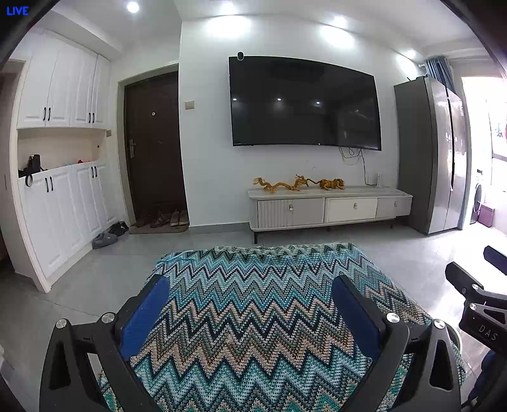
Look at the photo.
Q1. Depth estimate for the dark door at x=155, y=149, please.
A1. 215 centimeters

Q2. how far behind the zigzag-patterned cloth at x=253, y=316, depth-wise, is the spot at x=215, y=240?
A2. 144 centimeters

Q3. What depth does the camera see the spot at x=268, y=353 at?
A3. 25 centimeters

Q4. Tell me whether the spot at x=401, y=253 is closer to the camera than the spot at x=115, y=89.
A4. yes

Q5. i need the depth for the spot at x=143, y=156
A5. 217 centimeters

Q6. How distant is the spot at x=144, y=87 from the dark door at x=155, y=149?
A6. 93 centimeters

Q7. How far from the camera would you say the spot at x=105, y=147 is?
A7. 186 centimeters

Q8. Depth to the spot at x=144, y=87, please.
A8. 185 centimeters

